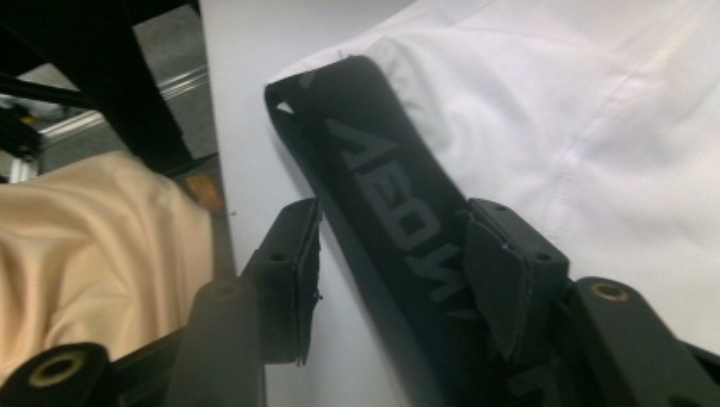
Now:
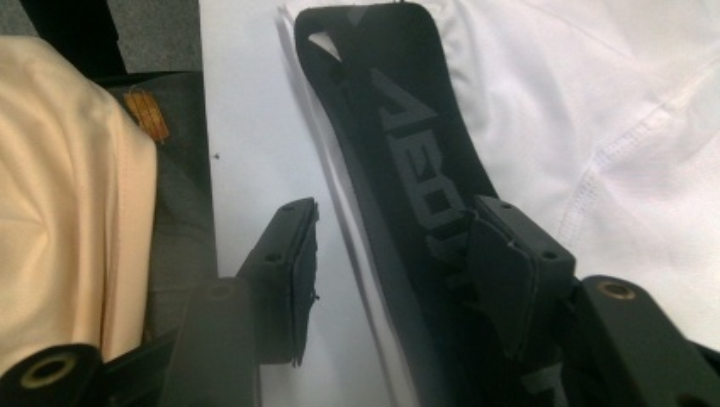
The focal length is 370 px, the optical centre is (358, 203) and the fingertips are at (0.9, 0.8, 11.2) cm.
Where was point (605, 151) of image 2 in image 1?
[579, 136]
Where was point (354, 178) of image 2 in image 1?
[331, 219]
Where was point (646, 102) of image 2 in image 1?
[611, 78]
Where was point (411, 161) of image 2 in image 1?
[381, 192]
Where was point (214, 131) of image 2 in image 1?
[230, 193]
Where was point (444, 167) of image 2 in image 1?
[413, 190]
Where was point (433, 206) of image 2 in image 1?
[408, 228]
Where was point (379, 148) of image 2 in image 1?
[349, 186]
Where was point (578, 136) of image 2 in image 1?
[542, 130]
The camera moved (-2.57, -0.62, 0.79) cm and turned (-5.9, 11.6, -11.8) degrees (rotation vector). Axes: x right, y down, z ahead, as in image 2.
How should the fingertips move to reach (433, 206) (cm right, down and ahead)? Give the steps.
In image 1: (408, 228)
Lens distortion: small
With the camera's turn undone = (408, 228) rotated by (5.9, -11.6, 11.8) degrees = (331, 192)
Shift in x = 331 - 433 = -102 px
Pixels from centre = 331 - 358 = -27 px
Depth = (focal length * move right - pixels from centre * move ahead) / shift = (370 * (-2.57) - (-27) * 0.79) / (-102) = (-950.9 - (-21.33)) / (-102) = -929.57 / (-102) = 9.1 cm
Right of the camera = (x - centre x) * depth / focal length = (433 - 358) * 9.1 / 370 = 1.8 cm
Down from the camera = (y - centre y) * depth / focal length = (206 - 203) * 9.1 / 370 = 0.1 cm
Offset = (right, down, depth) - fingertips = (1.8, 0.1, 9.1) - (0.9, 0.8, 11.2) = (0.9, -0.7, -2.1) cm
Between the fingers? maybe
